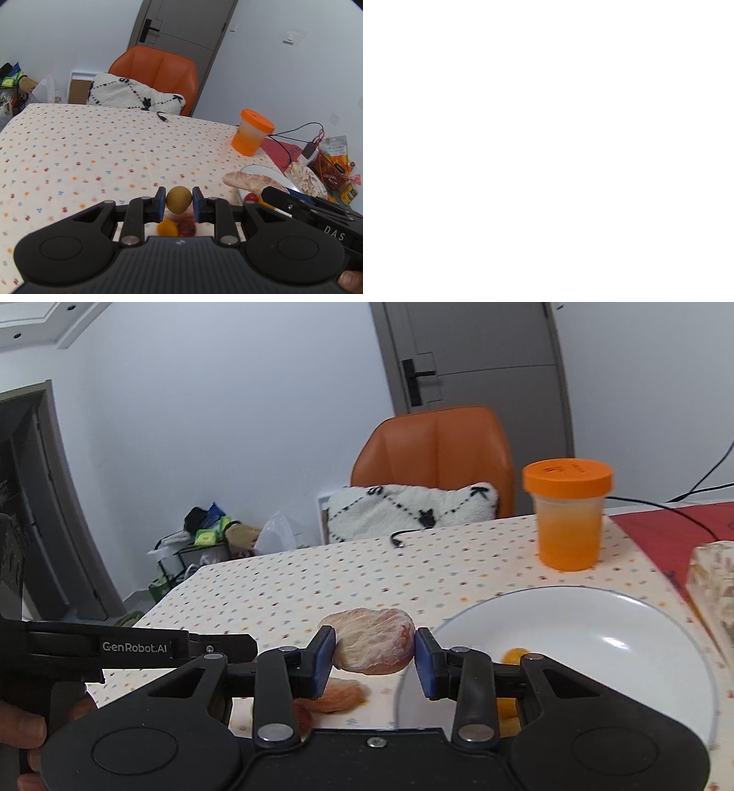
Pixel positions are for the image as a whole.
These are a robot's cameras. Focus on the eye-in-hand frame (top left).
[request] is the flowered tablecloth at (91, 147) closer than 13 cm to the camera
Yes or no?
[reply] no
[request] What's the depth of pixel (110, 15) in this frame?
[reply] 101.7 cm
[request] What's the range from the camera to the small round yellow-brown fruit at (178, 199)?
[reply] 13.7 cm
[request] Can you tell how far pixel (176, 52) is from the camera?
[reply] 144.4 cm
